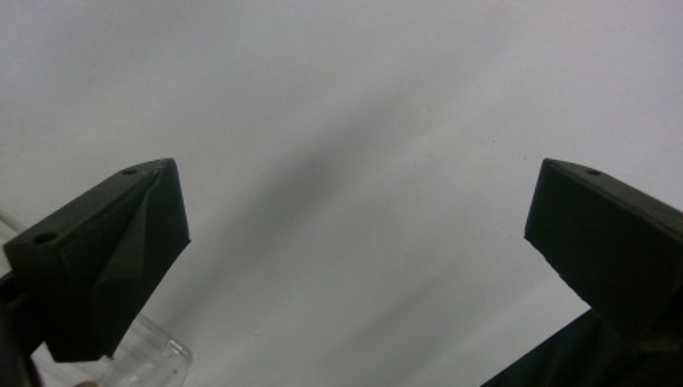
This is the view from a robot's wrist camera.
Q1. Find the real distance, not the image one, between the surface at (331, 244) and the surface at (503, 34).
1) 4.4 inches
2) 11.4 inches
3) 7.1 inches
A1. 1

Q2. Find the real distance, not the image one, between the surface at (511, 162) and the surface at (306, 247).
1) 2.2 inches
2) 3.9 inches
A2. 2

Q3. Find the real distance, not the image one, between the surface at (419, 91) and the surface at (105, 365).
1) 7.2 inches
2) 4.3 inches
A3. 1

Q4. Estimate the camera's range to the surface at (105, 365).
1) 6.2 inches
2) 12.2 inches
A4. 1

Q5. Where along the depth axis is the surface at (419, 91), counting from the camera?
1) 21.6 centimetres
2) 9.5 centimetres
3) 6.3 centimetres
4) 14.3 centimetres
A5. 4

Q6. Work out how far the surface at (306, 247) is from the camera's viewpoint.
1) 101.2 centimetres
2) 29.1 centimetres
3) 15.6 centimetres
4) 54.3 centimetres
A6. 3

